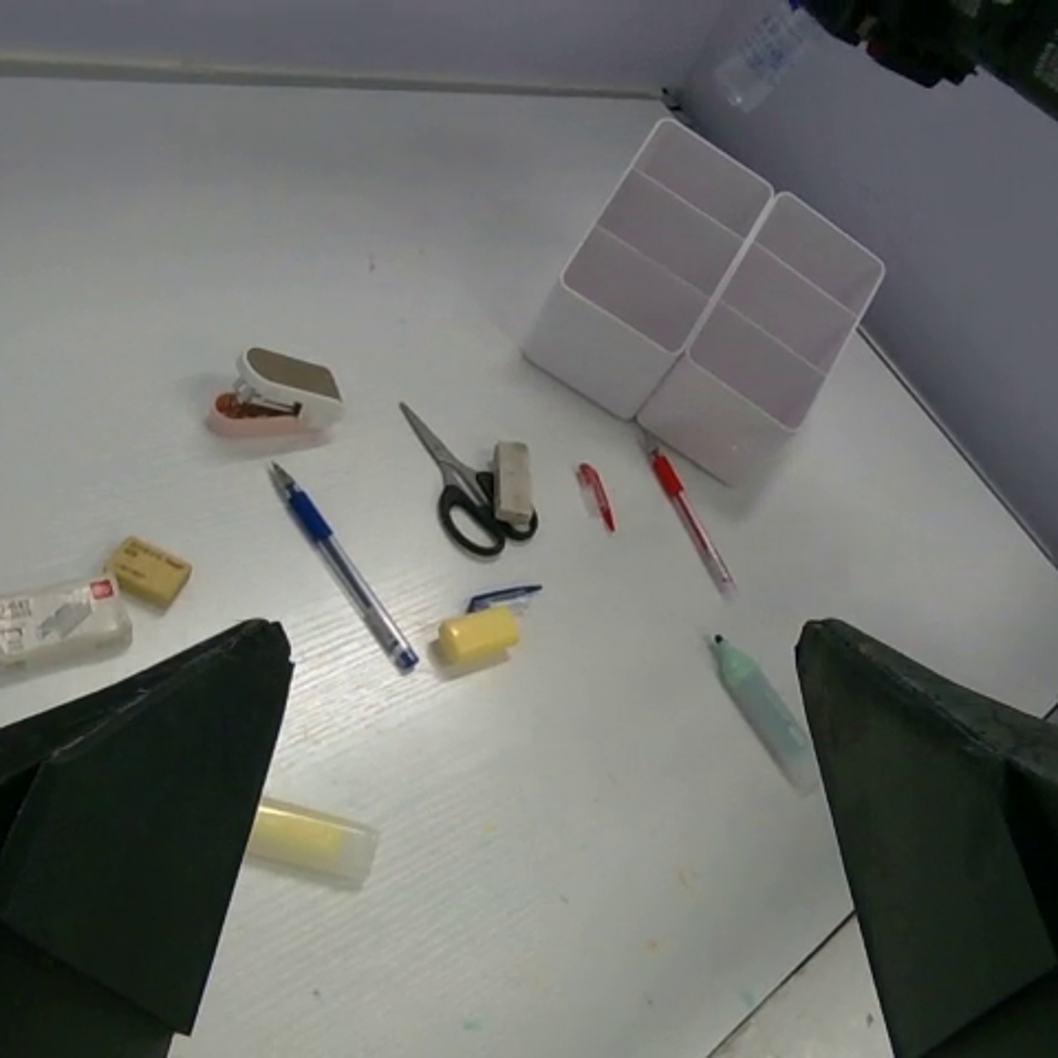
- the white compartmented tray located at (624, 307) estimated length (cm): 20
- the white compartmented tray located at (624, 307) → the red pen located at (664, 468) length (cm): 11
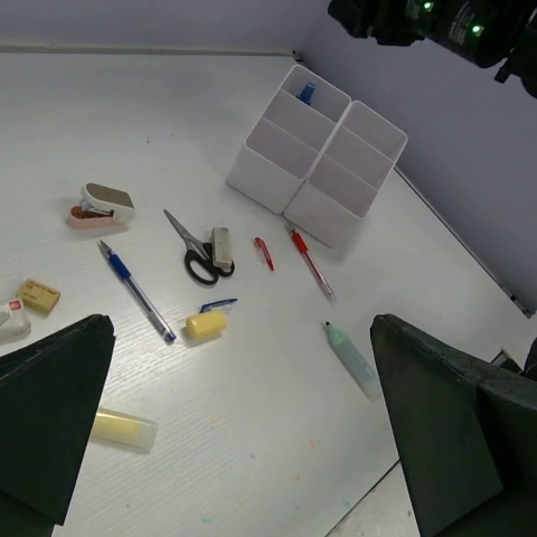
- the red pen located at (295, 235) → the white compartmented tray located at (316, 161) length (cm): 10
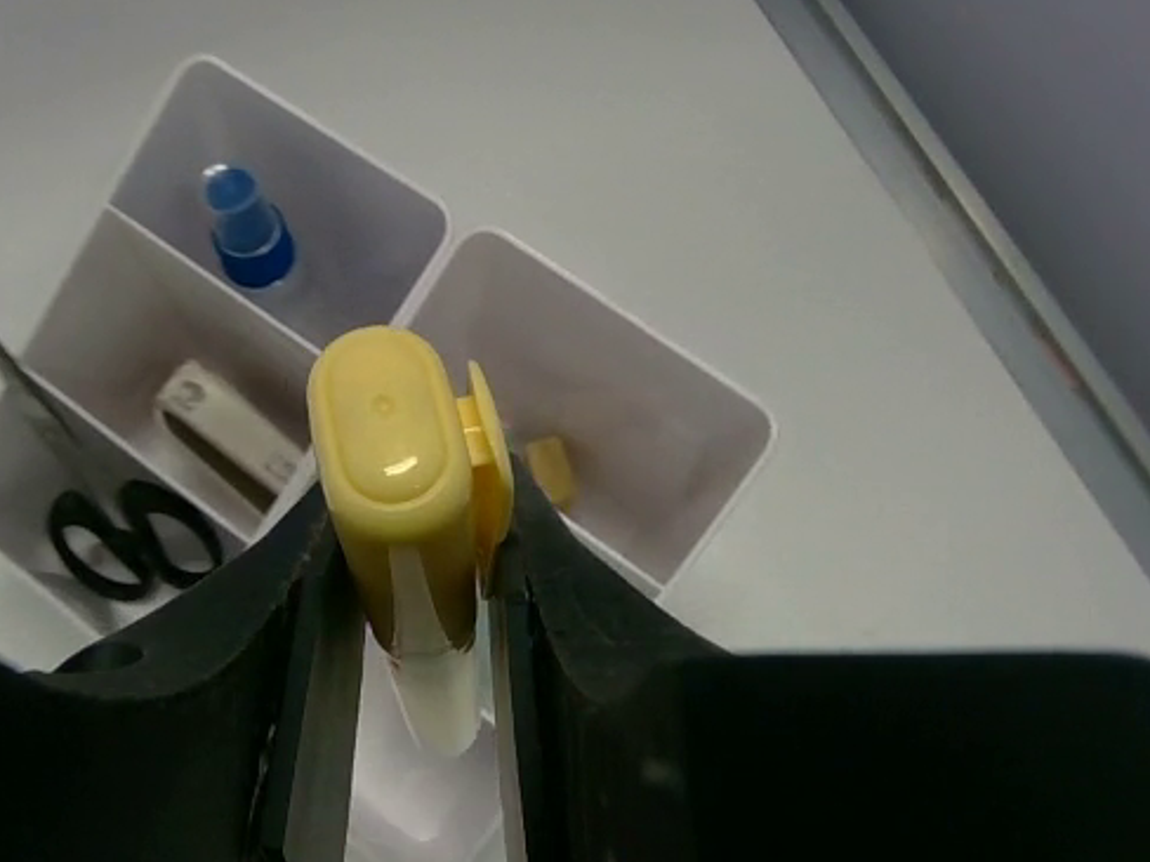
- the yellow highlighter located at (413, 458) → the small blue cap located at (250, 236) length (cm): 18
